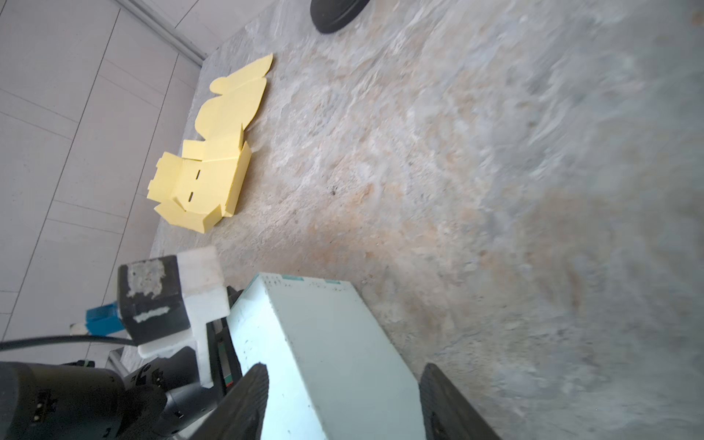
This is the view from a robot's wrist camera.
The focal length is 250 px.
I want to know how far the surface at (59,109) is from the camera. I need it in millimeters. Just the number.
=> 510
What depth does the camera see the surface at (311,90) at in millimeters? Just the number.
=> 346
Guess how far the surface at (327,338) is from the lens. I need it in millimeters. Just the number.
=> 158
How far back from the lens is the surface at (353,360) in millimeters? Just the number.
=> 159
